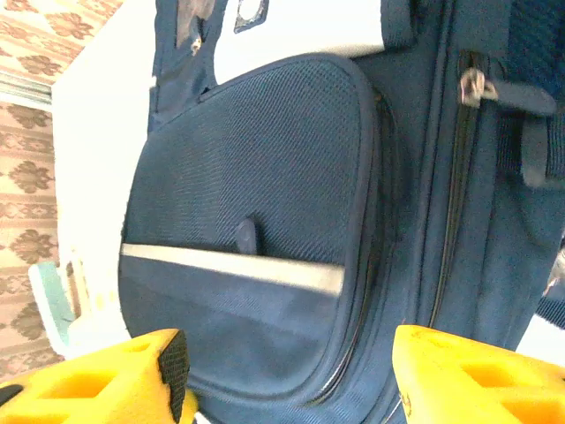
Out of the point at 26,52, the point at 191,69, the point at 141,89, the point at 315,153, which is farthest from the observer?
the point at 26,52

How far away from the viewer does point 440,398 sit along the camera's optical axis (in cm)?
6.6

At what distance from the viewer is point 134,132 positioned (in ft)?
1.570

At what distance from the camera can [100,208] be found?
0.535m

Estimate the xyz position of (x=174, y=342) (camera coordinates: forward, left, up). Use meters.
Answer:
(0.084, 0.027, -0.032)

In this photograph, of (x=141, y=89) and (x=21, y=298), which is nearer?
(x=141, y=89)

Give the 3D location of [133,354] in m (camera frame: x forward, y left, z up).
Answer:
(0.075, 0.033, -0.031)

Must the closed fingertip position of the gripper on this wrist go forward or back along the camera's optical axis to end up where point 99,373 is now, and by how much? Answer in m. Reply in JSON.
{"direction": "back", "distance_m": 0.022}

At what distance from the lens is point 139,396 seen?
0.216 feet

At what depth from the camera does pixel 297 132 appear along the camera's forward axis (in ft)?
0.539

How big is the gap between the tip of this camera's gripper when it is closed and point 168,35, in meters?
0.328

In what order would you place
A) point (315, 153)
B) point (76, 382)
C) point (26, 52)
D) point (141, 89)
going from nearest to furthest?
point (76, 382), point (315, 153), point (141, 89), point (26, 52)

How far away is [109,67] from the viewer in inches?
21.01

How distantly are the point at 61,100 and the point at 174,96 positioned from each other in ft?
1.585

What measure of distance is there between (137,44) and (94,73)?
0.429 feet

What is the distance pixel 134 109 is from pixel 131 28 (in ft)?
0.409

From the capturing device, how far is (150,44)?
1.512ft

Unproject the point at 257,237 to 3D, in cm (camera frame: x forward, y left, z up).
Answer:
(17.3, 1.4, -1.3)

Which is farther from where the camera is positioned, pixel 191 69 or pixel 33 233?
pixel 33 233

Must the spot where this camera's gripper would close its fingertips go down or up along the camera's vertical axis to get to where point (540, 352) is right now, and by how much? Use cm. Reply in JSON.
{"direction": "down", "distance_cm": 4.5}

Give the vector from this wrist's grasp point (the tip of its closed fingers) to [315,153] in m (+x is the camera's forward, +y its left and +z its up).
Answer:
(0.064, -0.013, 0.062)

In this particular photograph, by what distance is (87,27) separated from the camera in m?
0.589

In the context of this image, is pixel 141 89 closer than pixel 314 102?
No

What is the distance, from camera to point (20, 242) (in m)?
0.653

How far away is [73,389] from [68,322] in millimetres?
547

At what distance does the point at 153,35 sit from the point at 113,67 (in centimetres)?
11.1

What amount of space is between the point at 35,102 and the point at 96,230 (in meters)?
0.384
